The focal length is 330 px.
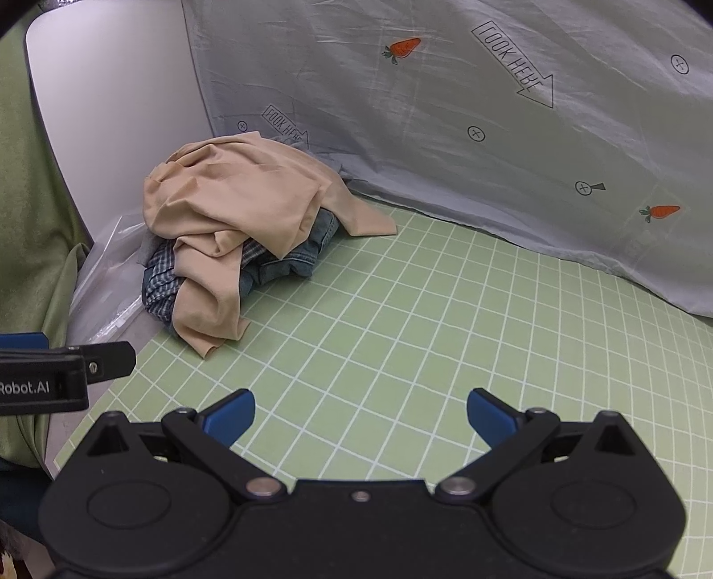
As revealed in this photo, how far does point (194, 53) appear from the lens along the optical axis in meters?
0.489

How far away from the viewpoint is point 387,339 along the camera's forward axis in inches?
14.58

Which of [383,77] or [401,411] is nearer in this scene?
[401,411]

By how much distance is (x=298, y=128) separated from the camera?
60.3cm

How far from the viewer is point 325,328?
0.384m

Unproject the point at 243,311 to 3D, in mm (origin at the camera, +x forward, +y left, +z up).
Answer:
(406, 155, -3)

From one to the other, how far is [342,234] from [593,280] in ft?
1.373

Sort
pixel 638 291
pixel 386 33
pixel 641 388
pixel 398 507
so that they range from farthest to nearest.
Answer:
1. pixel 638 291
2. pixel 386 33
3. pixel 641 388
4. pixel 398 507

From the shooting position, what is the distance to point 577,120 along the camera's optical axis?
1.068 ft

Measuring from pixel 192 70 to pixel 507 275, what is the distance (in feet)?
2.471

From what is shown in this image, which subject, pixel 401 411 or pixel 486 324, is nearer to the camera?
pixel 401 411

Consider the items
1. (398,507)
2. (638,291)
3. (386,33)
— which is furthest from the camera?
(638,291)

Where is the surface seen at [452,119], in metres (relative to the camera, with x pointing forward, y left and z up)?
(0.447, -0.137, 0.298)

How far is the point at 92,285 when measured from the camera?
0.429 m

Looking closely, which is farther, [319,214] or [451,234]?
[451,234]

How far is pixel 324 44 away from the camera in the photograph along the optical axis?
0.433 m

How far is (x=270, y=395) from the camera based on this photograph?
322mm

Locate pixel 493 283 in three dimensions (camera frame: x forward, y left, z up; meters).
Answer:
(0.435, -0.178, 0.036)

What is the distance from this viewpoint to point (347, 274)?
453mm

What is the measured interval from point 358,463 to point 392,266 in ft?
0.919

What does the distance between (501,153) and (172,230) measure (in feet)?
1.596

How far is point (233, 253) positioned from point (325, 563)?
38.3 cm

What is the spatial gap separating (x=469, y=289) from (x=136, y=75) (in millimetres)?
725
